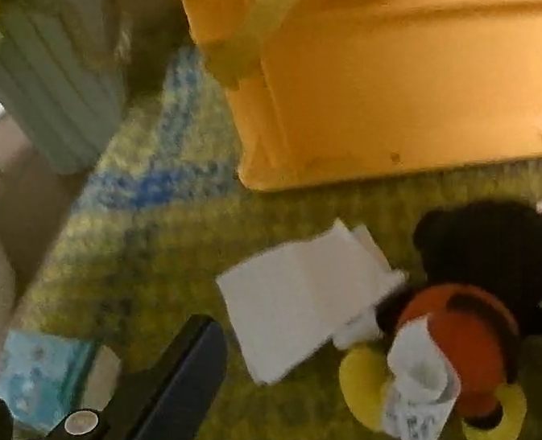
Q1. For my depth test, please say which of point column 145, row 437 and point column 247, row 128 is the farther object.
A1. Point column 247, row 128

Q2. Point column 406, row 172 — depth, in inches?
A2. Roughly 11.2 in

Q3. the depth at point column 175, row 376, in inches?
A3. Roughly 3.6 in

Q4. Give me the depth of point column 187, row 178. (Unit: inches)
A4. Roughly 13.9 in

Q5. What's farther from the viewpoint: point column 84, row 222 or point column 72, row 388?
A5. Point column 84, row 222

